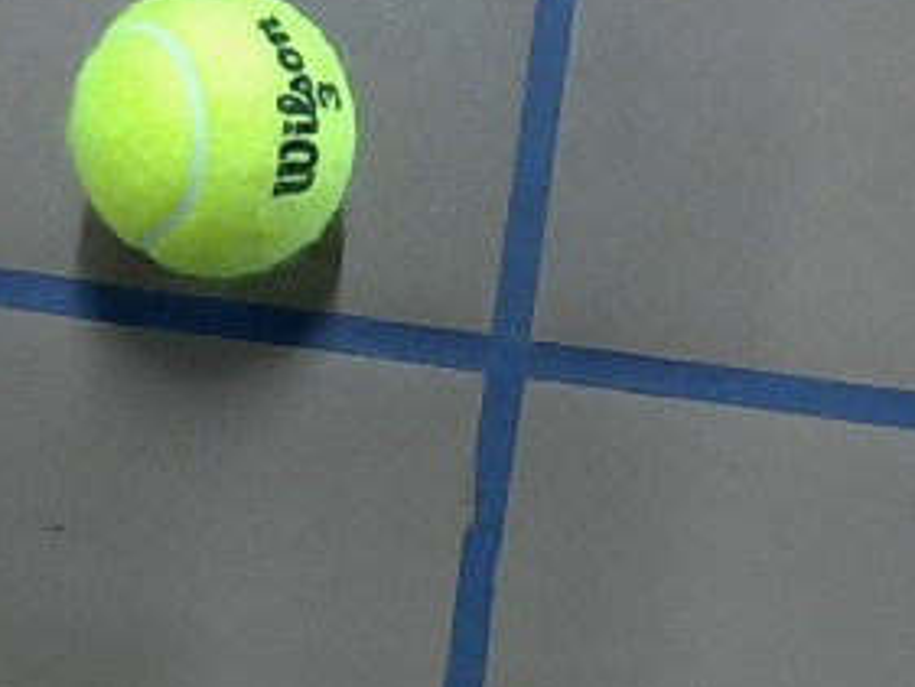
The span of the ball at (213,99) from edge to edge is 6.6 centimeters.
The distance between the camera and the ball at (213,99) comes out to 32.8 centimeters.
